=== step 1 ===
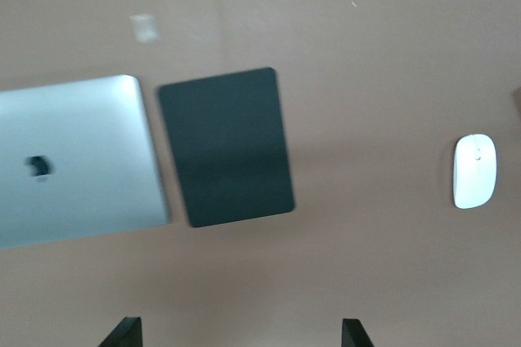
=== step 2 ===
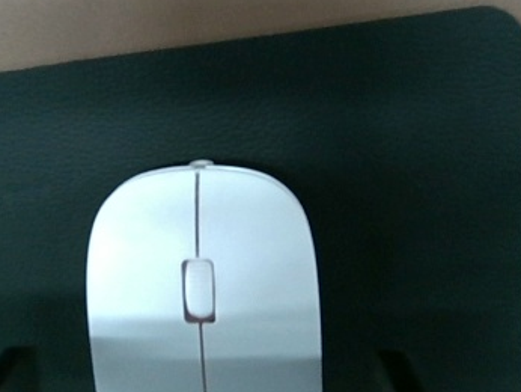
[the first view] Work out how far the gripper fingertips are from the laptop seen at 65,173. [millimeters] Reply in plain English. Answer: Close to 412 millimeters.
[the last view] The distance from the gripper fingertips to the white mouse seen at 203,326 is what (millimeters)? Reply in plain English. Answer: 22 millimeters, roughly.
